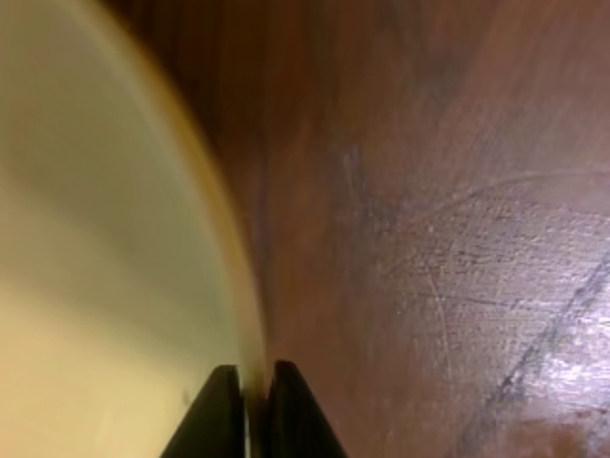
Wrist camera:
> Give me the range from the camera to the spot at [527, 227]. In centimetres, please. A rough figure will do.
It's 14 cm away.
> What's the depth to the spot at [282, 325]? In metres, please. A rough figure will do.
0.16 m from the camera.
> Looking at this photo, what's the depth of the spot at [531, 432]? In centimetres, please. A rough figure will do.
About 16 cm.
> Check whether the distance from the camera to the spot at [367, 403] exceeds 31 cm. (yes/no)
No.
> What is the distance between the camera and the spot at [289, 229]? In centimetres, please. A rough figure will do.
15 cm, roughly.
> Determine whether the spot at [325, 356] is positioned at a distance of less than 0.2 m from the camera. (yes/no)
Yes.
